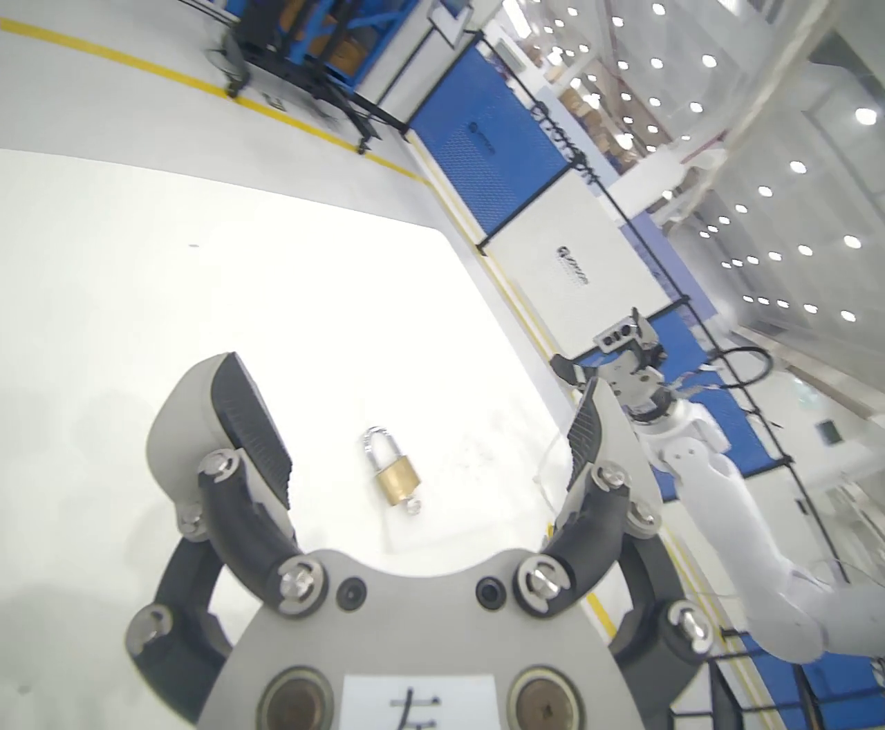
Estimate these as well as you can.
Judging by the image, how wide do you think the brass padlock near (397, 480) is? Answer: My estimate is 4.0 centimetres.
